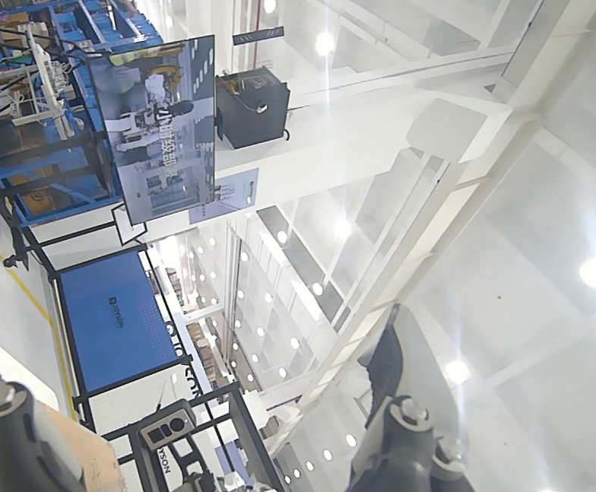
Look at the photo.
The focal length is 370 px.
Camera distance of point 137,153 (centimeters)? ~263.7 centimeters
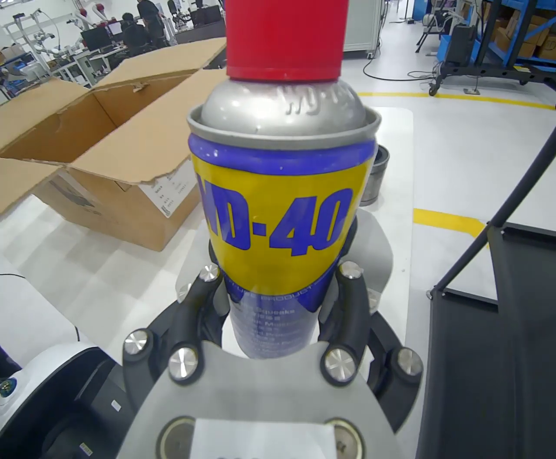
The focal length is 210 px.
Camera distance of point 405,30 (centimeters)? ~344.2 centimeters
